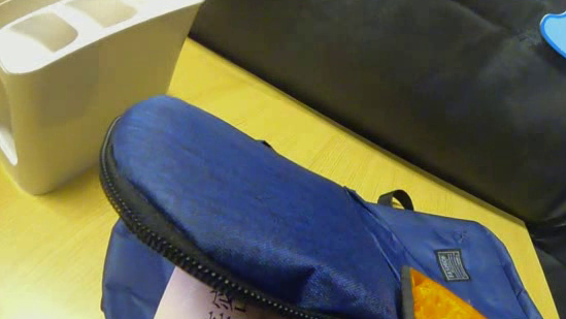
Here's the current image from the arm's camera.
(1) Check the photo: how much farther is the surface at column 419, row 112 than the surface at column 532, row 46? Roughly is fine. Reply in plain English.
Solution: It's 15 centimeters deeper.
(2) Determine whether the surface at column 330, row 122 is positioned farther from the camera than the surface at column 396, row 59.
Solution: Yes.
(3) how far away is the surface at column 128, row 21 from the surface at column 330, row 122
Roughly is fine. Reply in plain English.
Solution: Roughly 43 centimeters.
